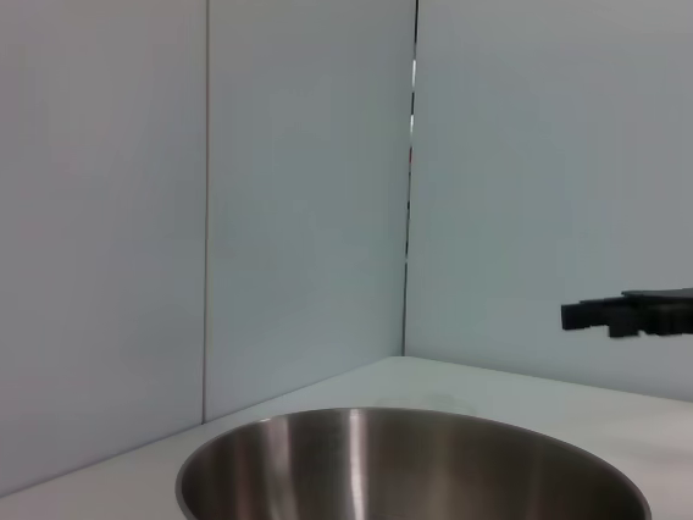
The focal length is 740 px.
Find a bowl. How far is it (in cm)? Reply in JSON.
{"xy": [375, 479], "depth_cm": 45.8}
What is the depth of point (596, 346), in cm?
88.5
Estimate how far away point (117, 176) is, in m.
0.599
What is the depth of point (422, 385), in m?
0.868
